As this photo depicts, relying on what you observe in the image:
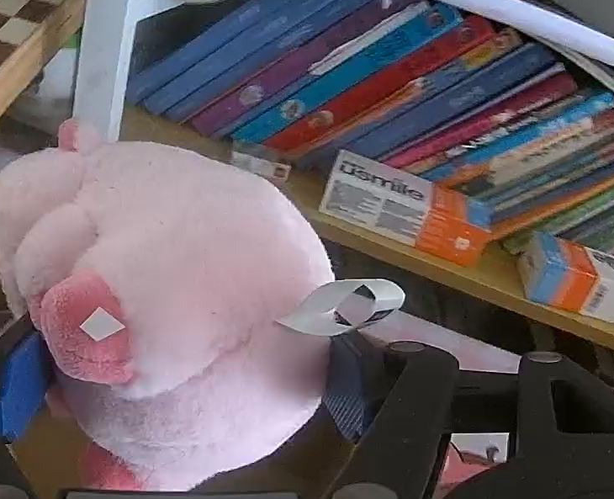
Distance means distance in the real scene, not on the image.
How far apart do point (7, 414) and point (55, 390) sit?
0.82 inches

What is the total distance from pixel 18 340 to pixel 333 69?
18.26 inches

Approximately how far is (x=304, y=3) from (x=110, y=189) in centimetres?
43.5

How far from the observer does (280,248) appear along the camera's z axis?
0.11 meters

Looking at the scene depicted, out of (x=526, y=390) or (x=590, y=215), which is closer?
(x=526, y=390)

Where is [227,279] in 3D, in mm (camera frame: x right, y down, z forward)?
(-13, 5, 106)

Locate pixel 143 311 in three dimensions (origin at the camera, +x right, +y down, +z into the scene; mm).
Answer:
(-26, 10, 97)

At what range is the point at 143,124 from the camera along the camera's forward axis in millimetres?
569

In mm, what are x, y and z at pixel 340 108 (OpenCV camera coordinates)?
(31, -122, 543)

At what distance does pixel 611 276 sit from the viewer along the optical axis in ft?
1.67

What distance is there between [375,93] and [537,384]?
0.47m

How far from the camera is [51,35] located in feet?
1.64

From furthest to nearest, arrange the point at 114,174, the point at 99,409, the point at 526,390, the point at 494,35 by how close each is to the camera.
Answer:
the point at 494,35 → the point at 114,174 → the point at 99,409 → the point at 526,390

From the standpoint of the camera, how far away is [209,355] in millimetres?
100

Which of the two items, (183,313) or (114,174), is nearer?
(183,313)

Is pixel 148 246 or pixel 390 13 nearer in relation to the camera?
pixel 148 246

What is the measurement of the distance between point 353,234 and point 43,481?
0.32 m

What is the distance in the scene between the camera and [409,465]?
0.07 metres

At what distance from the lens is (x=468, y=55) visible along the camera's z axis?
499 millimetres

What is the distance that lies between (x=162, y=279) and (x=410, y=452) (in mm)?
51

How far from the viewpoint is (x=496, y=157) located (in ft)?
1.75

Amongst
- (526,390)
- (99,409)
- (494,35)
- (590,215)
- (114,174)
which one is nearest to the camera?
(526,390)

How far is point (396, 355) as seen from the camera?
0.333 ft
